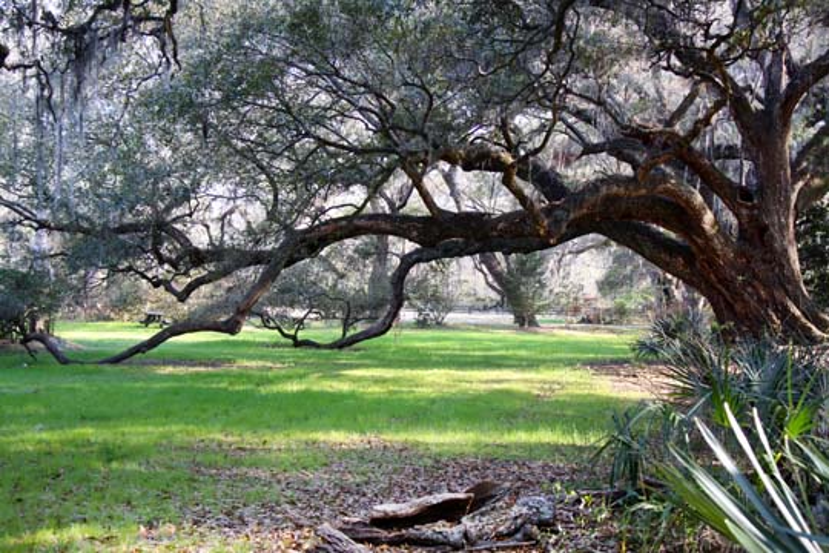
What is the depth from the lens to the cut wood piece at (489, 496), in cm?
588.7
